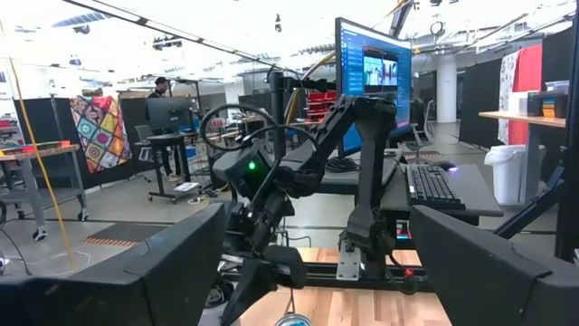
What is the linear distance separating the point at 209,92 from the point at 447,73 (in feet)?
14.293

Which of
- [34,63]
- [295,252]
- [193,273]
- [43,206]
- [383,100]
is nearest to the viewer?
[193,273]

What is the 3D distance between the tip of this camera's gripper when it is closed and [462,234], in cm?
4.8

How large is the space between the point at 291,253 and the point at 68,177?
4.537 m

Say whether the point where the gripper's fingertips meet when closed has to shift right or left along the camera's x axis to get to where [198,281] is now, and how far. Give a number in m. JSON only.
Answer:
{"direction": "left", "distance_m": 0.037}

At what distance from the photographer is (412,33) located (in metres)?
5.094

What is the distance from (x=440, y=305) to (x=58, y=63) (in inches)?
239.06

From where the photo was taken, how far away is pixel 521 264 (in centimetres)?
6.2

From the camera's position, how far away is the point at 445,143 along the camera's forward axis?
5.200 metres

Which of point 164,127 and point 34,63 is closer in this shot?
point 164,127

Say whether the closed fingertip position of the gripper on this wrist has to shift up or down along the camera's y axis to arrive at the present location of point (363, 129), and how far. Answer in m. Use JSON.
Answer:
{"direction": "up", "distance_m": 0.090}

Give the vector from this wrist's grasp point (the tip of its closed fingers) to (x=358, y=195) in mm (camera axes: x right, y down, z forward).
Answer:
(134, 45, 527)

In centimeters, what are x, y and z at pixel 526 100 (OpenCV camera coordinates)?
(194.6, -54.4, 240.0)

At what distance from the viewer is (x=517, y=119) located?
2364mm

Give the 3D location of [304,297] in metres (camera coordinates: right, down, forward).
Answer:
(0.027, 0.288, 0.638)

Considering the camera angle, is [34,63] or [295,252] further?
[34,63]

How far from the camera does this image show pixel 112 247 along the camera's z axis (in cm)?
290.1

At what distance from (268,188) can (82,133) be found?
5717 mm

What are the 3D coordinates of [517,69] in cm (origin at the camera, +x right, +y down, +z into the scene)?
(286.5, -122.8, 368.9)

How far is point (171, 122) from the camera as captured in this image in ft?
13.198

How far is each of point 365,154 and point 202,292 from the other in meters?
0.555

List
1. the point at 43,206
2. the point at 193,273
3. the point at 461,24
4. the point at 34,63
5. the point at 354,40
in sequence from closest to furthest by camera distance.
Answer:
the point at 193,273
the point at 354,40
the point at 43,206
the point at 34,63
the point at 461,24

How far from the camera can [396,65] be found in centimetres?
125.3

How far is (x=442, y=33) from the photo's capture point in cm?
498.6

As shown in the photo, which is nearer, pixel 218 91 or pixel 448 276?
pixel 448 276

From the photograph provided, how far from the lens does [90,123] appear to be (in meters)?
5.033

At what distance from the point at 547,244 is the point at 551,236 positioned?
0.157 metres
